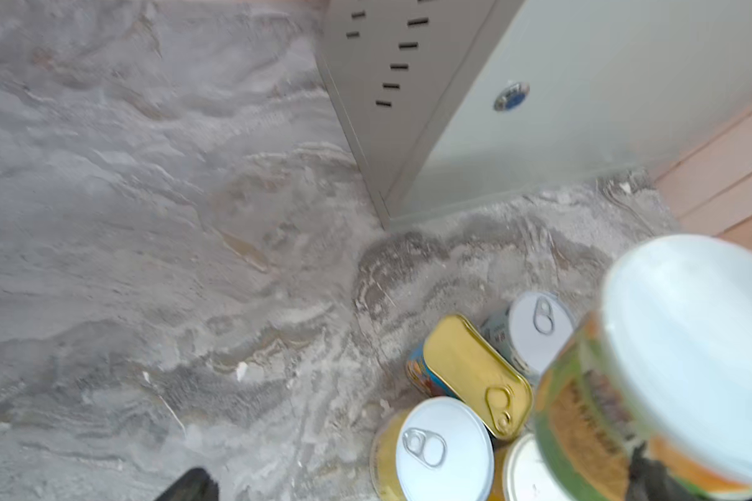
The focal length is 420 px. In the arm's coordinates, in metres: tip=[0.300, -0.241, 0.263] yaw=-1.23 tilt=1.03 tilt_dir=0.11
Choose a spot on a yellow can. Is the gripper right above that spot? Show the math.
Yellow can: pixel (453, 366)
Spot straight below the gripper: (288, 500)
Error right in the image ~ 0.111 m
Error up in the image ~ 0.086 m
Image right, in the arm's axes = (cos(yaw), sin(yaw)) = (cos(-1.23), sin(-1.23)) = (0.334, -0.942)
Image up, in the arm's axes = (-sin(yaw), cos(yaw)) = (0.942, 0.334)
Move = error right * image right + error up * image up = 0.111 * (0.334, -0.942) + 0.086 * (0.942, 0.334) = (0.118, -0.076) m
New position = tip + move = (0.300, -0.241) + (0.118, -0.076) = (0.418, -0.317) m
Distance to move = sqrt(0.118**2 + (-0.076)**2) = 0.140 m
Lined up (within 0.02 m)? 0.140 >= 0.02, so no
